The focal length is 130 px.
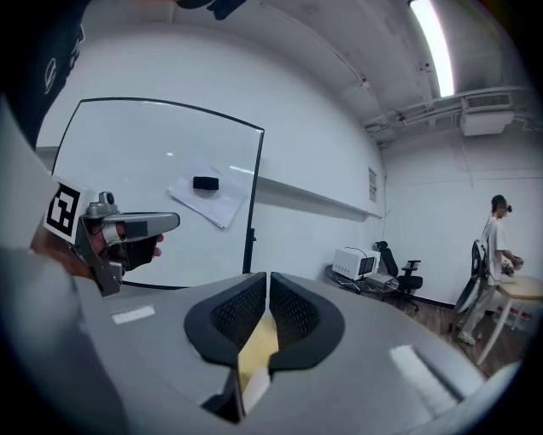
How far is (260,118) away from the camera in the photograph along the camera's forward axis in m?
0.829

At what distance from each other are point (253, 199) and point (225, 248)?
0.281m

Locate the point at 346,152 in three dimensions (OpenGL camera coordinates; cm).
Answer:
(94.6, 81.4, -139.1)

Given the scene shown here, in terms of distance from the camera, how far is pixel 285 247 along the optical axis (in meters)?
1.145

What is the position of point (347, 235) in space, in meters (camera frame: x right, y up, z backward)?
(1.041, -0.252, -1.630)

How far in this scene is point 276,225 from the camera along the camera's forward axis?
1.097 meters

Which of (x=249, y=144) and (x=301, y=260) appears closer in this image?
(x=249, y=144)

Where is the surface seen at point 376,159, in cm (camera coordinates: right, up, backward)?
(208.5, 113.0, -199.3)

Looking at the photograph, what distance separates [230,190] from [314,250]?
3.600 ft

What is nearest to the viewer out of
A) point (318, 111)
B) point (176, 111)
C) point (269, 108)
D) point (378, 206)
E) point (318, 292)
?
point (318, 292)

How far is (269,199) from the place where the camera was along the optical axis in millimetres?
1062

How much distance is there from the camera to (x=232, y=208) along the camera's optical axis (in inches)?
23.70

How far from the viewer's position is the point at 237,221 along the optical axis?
62.0cm

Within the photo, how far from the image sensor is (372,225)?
199.2 cm

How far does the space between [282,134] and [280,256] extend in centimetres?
103.2

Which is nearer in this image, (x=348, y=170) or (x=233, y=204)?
(x=233, y=204)

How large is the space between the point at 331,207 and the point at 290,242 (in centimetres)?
70.8

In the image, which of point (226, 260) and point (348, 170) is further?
point (348, 170)

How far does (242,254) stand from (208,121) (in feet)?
2.311

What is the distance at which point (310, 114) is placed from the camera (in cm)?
109.9

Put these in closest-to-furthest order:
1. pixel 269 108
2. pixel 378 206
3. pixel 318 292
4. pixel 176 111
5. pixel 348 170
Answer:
pixel 318 292, pixel 176 111, pixel 269 108, pixel 348 170, pixel 378 206

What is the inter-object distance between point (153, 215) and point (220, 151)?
21.47 inches

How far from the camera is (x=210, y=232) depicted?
55.7cm
